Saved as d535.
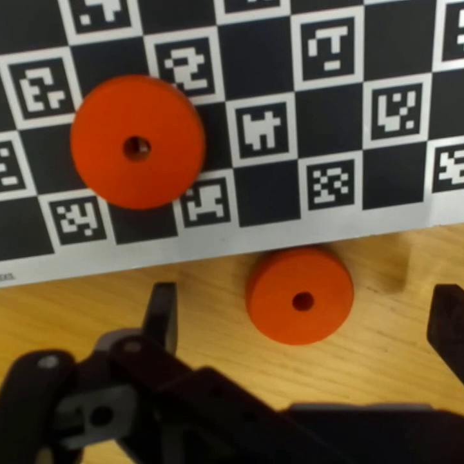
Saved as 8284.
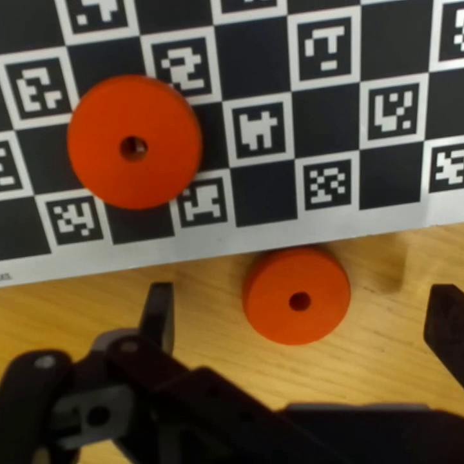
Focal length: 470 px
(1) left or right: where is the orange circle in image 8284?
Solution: Left.
